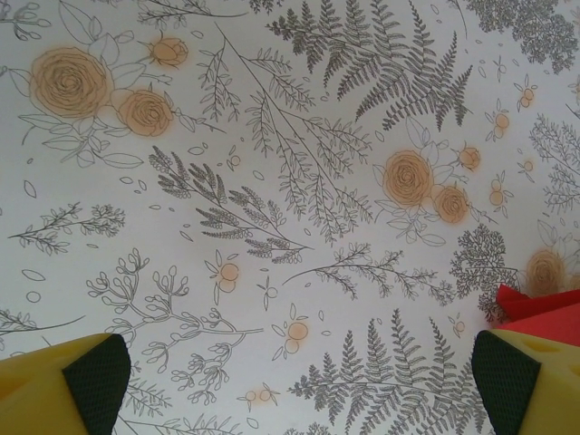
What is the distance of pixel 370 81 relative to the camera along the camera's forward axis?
24.4 centimetres

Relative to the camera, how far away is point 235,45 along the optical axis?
21.8 cm

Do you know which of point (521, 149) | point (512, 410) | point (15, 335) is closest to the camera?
point (512, 410)

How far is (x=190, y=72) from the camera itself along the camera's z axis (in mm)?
210

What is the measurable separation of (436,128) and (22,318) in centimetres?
28.4

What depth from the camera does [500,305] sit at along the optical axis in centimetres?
27.0

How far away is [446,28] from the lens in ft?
0.864

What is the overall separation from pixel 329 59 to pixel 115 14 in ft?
0.430

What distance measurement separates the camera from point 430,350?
0.827 feet

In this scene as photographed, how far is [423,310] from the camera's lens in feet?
0.823

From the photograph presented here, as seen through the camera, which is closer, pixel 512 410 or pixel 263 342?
pixel 512 410

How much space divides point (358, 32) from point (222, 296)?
0.199 metres

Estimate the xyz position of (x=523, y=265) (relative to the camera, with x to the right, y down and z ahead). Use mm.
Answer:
(183, 37, 278)

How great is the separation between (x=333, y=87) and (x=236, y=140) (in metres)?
0.076

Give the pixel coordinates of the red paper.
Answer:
(541, 317)

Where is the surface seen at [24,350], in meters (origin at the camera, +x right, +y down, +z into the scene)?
(-0.141, 0.069, 0.182)

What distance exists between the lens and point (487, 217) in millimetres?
269

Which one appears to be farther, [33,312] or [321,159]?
[321,159]
